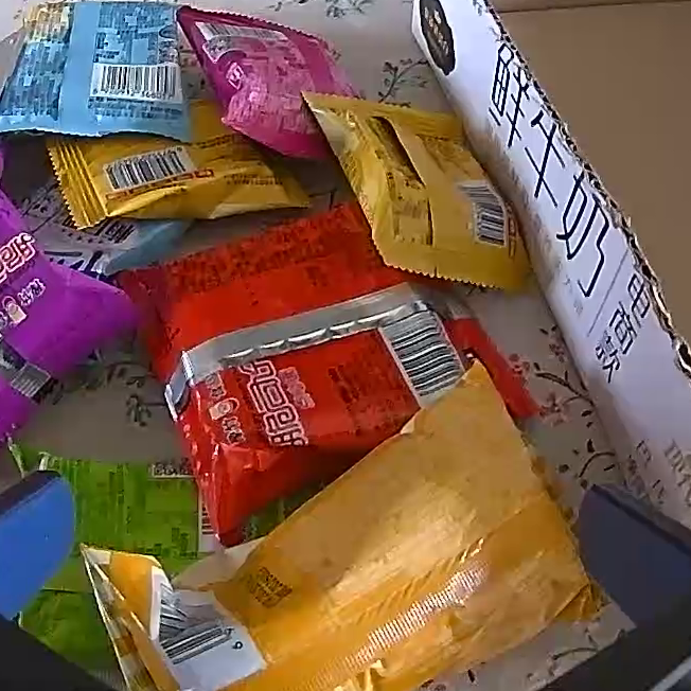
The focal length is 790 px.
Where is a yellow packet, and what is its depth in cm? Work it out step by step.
Location: (217, 172)
Edges: (57, 179), (260, 152)
Size in the image = sqrt((260 - 57)^2 + (179 - 152)^2) = 205 px
Real size ≈ 7.0 cm
Depth = focal length * real size / size in the image = 790 * 7.0 / 205 = 27.0 cm
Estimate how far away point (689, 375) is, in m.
0.17
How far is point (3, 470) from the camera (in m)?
0.23
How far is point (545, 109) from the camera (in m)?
0.22
